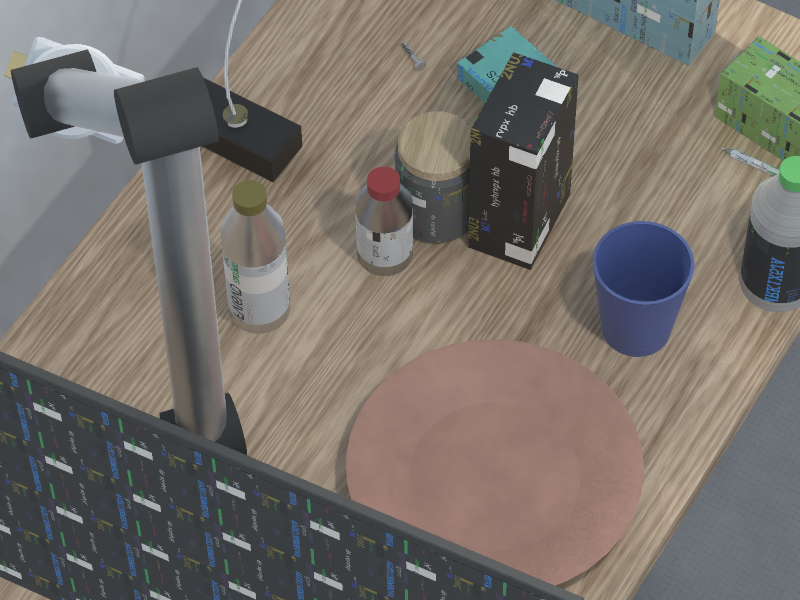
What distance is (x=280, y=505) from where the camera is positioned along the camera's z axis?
6.454 feet

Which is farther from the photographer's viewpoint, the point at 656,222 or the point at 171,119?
the point at 656,222

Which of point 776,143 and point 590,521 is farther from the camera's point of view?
point 776,143

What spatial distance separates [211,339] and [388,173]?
402mm

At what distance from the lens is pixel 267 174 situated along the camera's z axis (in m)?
2.678

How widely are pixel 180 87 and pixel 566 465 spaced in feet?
2.288

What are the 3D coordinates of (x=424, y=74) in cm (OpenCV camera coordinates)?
(2.4, -22.2, 275.8)

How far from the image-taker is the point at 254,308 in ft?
8.380

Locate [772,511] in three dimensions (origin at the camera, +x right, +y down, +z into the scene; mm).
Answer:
(473, 268, 3558)

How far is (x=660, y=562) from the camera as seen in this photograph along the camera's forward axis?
138.52 inches

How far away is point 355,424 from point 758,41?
1.828ft

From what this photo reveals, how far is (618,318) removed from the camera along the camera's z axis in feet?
8.249

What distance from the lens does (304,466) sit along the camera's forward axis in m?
2.509

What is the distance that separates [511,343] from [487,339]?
3.8 cm

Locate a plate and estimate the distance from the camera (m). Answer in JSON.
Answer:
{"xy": [501, 455], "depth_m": 2.509}

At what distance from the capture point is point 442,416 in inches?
99.69

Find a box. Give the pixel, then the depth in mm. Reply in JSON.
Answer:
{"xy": [521, 160], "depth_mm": 2493}

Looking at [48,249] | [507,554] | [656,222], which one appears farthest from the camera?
[48,249]

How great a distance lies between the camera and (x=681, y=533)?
3.541 m
